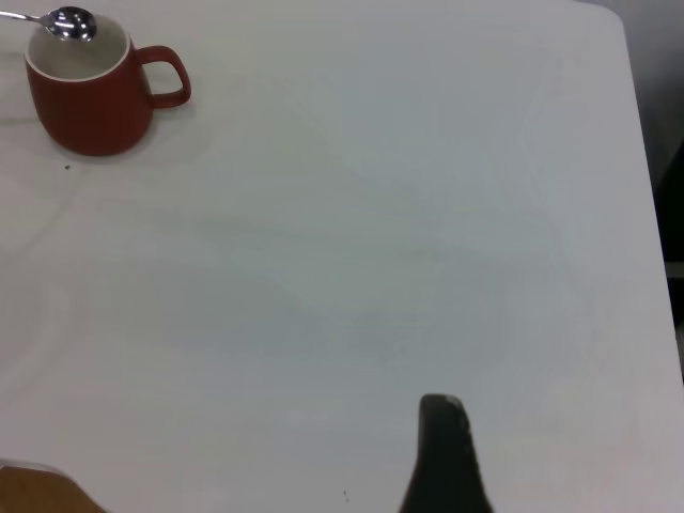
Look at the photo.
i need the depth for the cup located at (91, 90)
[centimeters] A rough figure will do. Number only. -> 50
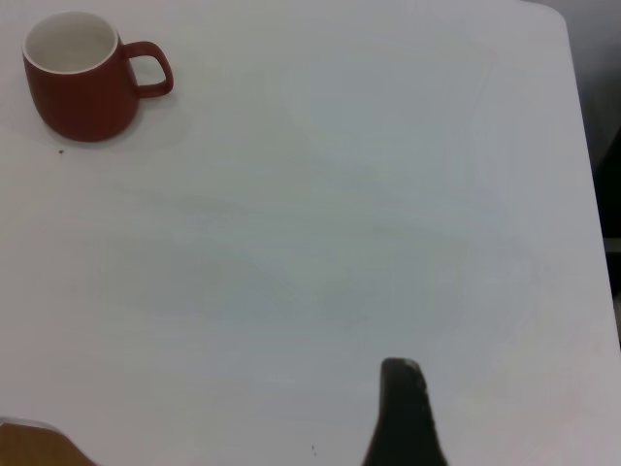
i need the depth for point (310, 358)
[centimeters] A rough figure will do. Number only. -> 48
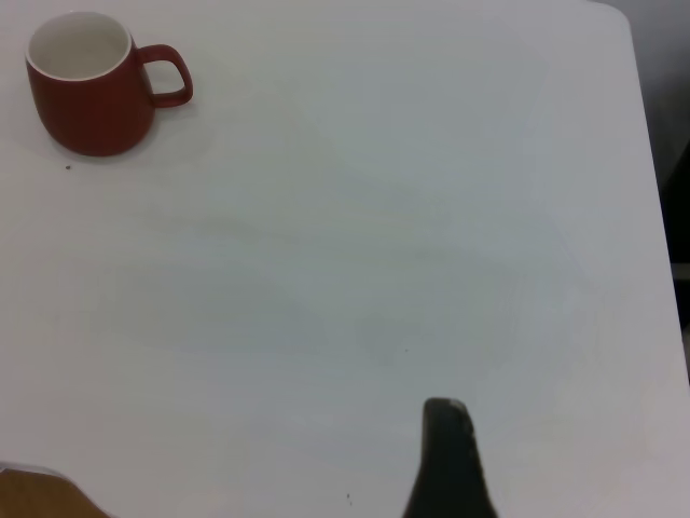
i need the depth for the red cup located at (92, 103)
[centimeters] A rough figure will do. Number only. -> 51
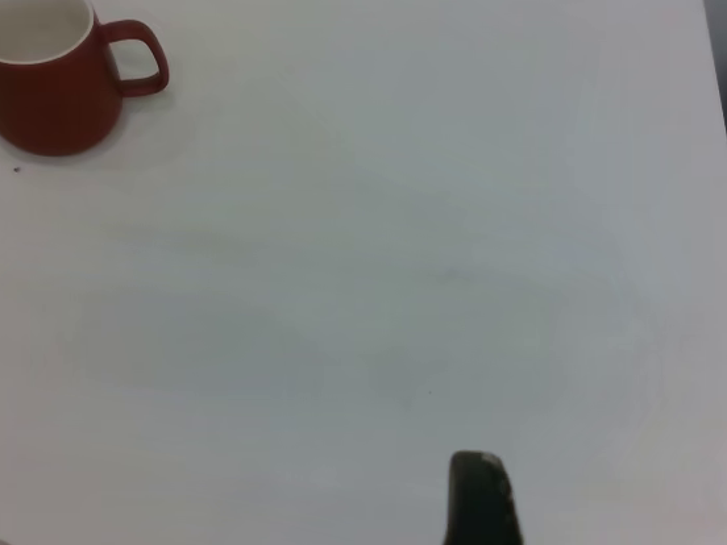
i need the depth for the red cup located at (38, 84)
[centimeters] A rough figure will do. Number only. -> 50
